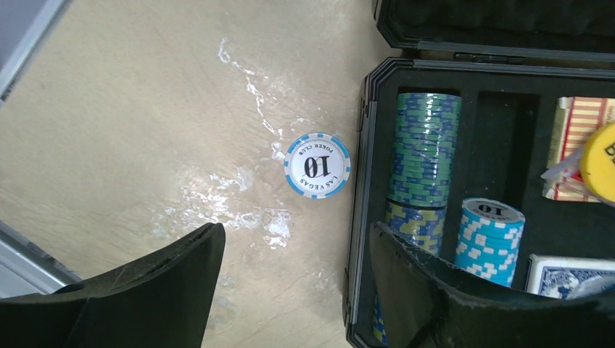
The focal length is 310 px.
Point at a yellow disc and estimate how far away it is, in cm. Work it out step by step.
Pixel: (598, 152)
Edges: (597, 130), (597, 195)
Apparent span = 195 - 130 = 65 px
Physical span ≈ 3.8 cm
Distance = focal length * physical span / apparent span = 310 * 3.8 / 65 = 18.1 cm
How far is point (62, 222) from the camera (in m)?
0.262
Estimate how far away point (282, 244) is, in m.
0.266
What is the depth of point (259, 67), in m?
0.240
